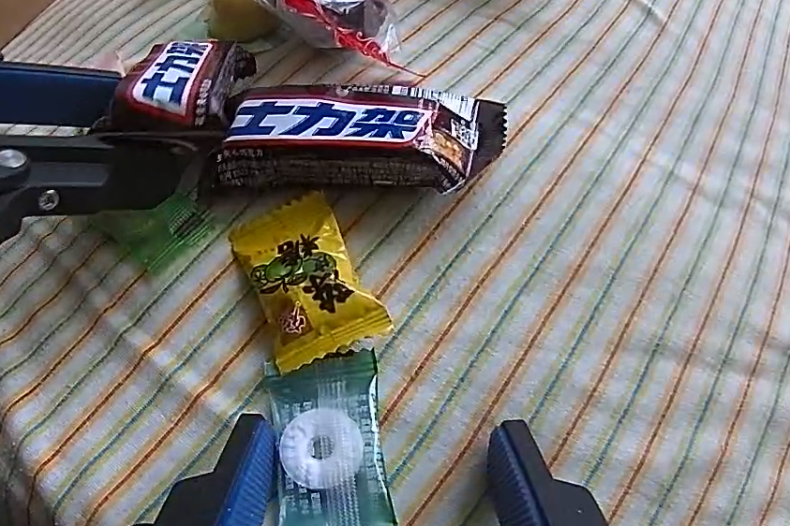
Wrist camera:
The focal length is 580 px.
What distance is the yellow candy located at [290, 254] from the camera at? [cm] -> The camera sees the yellow candy located at [290, 254] at a depth of 14.3 centimetres.
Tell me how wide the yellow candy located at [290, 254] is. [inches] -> The yellow candy located at [290, 254] is roughly 0.9 inches across.
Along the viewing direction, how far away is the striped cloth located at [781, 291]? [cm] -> The distance between the lens and the striped cloth located at [781, 291] is 13.8 centimetres.
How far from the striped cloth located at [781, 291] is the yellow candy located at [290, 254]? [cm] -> Measured in 3D, the distance from the yellow candy located at [290, 254] to the striped cloth located at [781, 291] is 13.9 centimetres.
